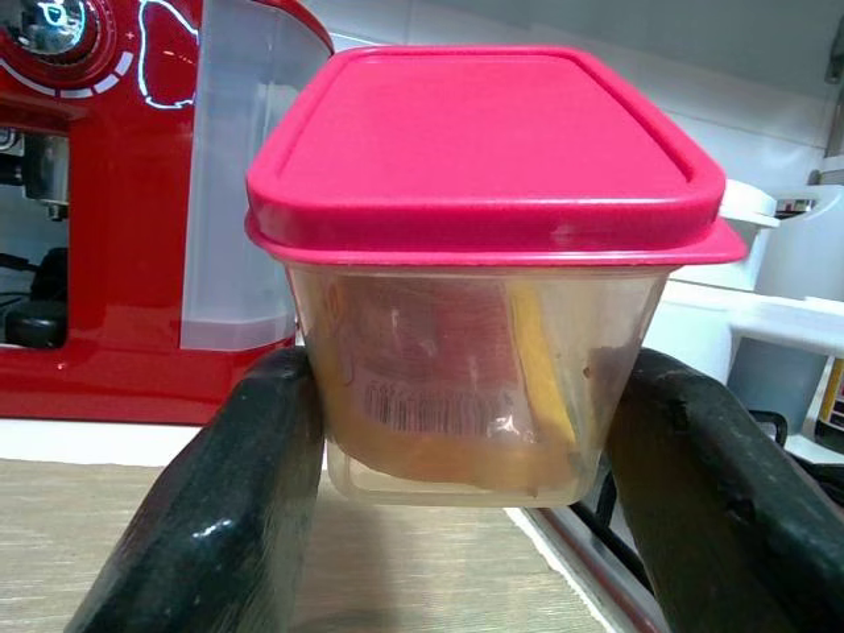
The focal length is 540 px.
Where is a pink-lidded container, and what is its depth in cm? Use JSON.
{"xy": [479, 214], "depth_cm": 6.1}
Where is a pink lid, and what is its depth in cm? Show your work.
Location: (455, 154)
Opposite edges: (257, 156), (707, 156)
Size in the image = 707 - 257 = 450 px
Real size ≈ 6.1 cm
Distance from the camera = focal length × real size / size in the image = 540 × 6.1 / 450 = 7.3 cm
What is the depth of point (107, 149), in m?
0.304
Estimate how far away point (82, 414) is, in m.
0.320
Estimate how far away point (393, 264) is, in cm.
6.3
